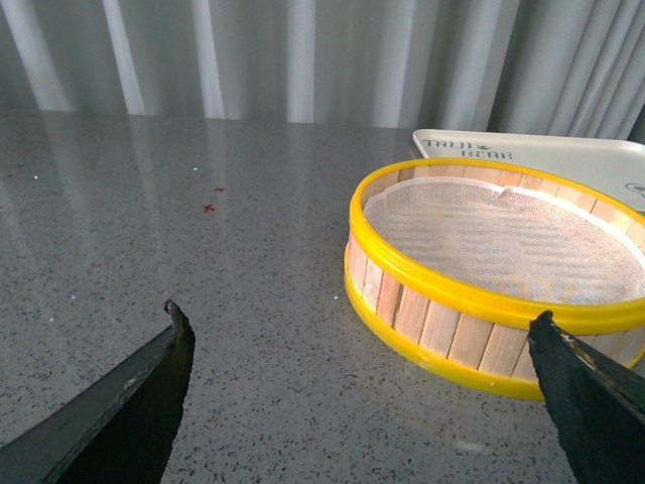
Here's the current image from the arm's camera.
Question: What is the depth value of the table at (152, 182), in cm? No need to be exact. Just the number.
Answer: 48

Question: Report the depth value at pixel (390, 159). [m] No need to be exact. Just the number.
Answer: 0.57

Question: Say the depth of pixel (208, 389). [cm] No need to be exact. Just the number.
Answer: 23

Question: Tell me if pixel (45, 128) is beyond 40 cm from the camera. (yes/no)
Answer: Yes

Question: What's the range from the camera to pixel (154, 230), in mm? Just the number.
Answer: 377

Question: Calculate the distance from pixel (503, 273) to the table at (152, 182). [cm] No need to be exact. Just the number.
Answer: 39

